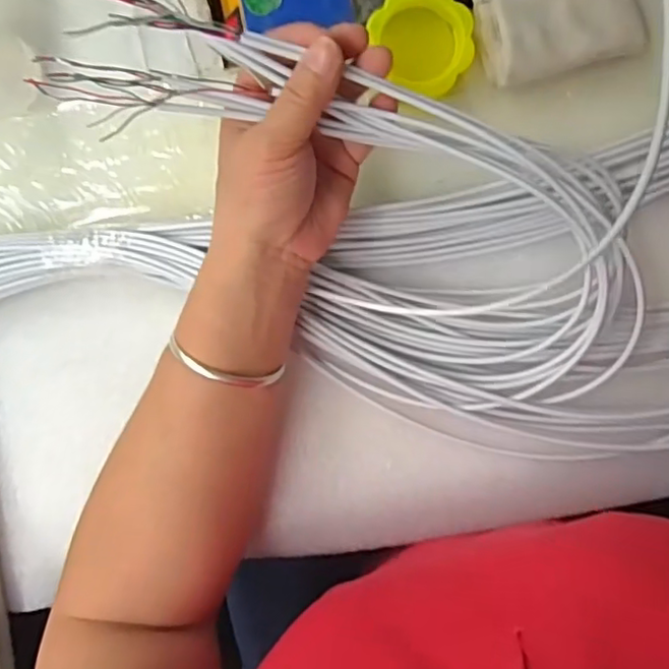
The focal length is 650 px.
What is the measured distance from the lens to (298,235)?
318 mm

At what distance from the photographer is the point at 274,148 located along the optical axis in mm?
291

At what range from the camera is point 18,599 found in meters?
0.404

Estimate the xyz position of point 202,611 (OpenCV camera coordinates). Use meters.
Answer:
(-0.070, 0.142, 0.357)

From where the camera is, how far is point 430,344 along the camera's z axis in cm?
37.9

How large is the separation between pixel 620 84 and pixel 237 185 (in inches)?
9.66

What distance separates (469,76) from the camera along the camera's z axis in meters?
0.383

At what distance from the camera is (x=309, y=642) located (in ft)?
1.004

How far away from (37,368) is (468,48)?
0.326 meters

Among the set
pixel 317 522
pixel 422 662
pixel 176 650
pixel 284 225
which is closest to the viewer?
pixel 422 662

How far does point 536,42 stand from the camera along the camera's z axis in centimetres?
36.5

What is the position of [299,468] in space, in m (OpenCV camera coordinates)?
(-0.021, 0.076, 0.390)

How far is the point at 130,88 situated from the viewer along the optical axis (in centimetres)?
28.9

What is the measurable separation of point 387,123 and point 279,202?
0.241 ft

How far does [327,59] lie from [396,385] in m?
0.184

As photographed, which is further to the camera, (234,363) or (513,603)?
(234,363)

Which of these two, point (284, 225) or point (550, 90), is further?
point (550, 90)

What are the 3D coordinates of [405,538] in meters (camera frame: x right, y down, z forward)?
(0.040, 0.116, 0.399)

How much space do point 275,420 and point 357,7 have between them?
25.7 cm

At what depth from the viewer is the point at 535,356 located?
1.193ft

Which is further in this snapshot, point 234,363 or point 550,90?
point 550,90

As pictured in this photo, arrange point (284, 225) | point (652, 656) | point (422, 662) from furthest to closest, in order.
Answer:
point (284, 225)
point (422, 662)
point (652, 656)

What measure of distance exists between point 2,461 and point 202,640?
0.159 m
